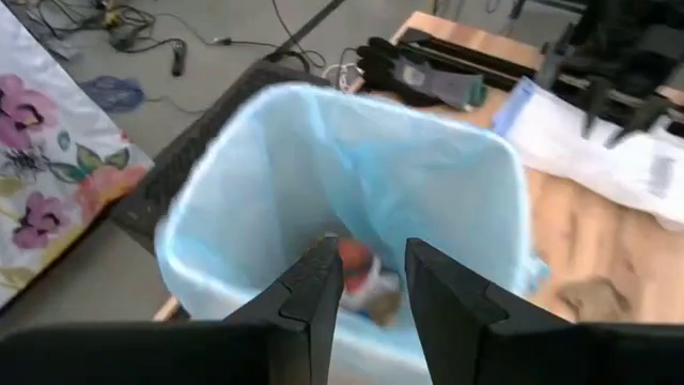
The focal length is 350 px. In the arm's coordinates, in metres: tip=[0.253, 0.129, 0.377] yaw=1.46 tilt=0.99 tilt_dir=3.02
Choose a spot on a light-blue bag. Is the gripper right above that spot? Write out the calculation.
Light-blue bag: at (326, 160)
Spot straight below the gripper: (360, 341)
Offset right in the image: about -0.027 m
Offset up in the image: about 0.183 m
Image right, in the arm's axes = (cos(yaw), sin(yaw)) = (cos(1.46), sin(1.46)) = (0.111, 0.994)
Image up, in the arm's axes = (-sin(yaw), cos(yaw)) = (-0.994, 0.111)
Move = offset right * image right + offset up * image up = -0.027 * (0.111, 0.994) + 0.183 * (-0.994, 0.111) = (-0.185, -0.007) m
Target = tip + move = (0.253, 0.129) + (-0.185, -0.007) = (0.068, 0.122) m
Distance to move = sqrt((-0.185)^2 + (-0.007)^2) = 0.185 m
Lined up (within 0.02 m)? 0.185 >= 0.02, so no
